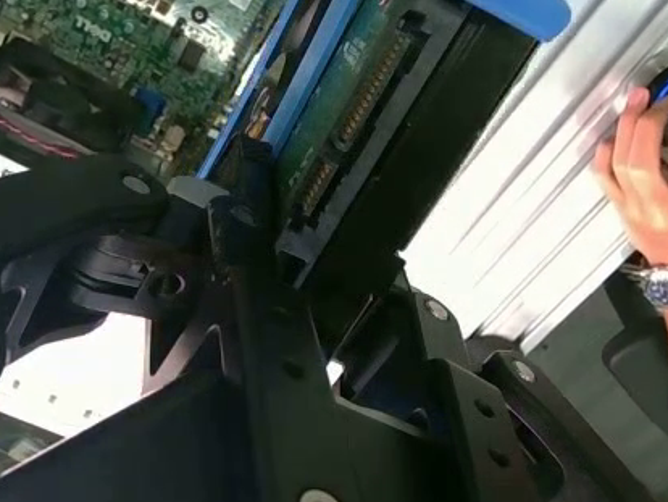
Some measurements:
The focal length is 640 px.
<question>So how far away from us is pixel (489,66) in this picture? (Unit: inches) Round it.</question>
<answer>I'd estimate 4 inches.</answer>
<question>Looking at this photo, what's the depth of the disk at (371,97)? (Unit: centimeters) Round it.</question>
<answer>Its depth is about 12 centimeters.</answer>
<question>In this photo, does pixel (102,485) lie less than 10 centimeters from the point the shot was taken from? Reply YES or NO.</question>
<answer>YES.</answer>
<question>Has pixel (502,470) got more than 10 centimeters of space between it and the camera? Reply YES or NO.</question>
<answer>NO.</answer>
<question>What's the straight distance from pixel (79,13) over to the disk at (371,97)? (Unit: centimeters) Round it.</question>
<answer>My estimate is 38 centimeters.</answer>
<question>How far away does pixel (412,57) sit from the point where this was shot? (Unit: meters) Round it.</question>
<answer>I'd estimate 0.11 meters.</answer>
